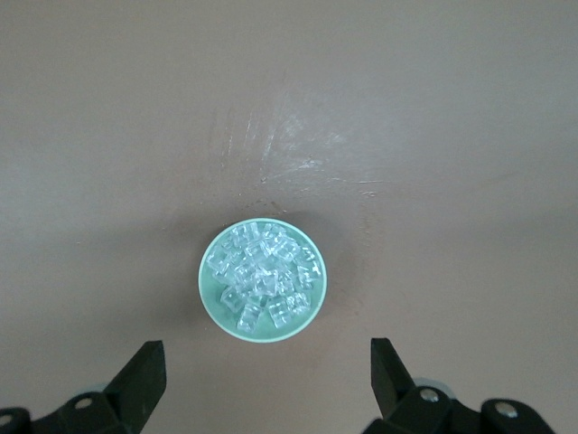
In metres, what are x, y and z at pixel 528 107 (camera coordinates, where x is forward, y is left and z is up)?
(0.405, -0.278, 0.130)

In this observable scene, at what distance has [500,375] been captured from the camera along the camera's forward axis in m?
0.443

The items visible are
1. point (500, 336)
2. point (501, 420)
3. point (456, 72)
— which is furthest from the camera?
point (500, 336)

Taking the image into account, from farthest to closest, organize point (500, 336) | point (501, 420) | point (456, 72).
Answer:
point (500, 336)
point (456, 72)
point (501, 420)

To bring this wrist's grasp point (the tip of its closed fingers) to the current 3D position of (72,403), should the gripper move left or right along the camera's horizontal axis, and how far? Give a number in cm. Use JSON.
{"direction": "left", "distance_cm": 5.3}

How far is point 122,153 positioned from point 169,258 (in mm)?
132

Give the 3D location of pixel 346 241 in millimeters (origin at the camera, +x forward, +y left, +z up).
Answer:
(417, -66, -28)

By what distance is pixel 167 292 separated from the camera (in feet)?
1.373

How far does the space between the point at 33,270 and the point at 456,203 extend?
1.671 ft

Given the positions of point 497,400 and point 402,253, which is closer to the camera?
point 497,400

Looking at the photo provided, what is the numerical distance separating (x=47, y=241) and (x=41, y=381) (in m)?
0.175

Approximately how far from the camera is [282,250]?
0.373 metres

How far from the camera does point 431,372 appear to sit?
44.0 cm

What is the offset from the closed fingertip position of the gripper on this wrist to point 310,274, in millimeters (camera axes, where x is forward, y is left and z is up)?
(212, -31, 0)

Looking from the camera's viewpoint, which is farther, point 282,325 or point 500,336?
point 500,336

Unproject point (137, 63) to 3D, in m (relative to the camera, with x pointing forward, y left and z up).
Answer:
(0.387, 0.171, 0.173)

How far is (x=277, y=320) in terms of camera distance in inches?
15.13

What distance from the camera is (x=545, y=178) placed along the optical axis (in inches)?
16.34

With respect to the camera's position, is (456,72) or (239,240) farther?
(456,72)

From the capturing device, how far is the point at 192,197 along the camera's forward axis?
40.7 centimetres

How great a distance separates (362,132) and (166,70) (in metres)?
0.232

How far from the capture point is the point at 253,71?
1.286ft

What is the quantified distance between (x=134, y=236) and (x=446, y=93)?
0.400 meters

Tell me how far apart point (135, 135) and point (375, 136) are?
27.5 cm

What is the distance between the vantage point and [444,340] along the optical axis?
43.5 centimetres

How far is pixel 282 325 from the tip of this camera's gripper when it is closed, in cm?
22.6

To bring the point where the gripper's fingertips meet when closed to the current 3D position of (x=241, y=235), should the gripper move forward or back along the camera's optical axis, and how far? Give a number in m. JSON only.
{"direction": "forward", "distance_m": 0.202}
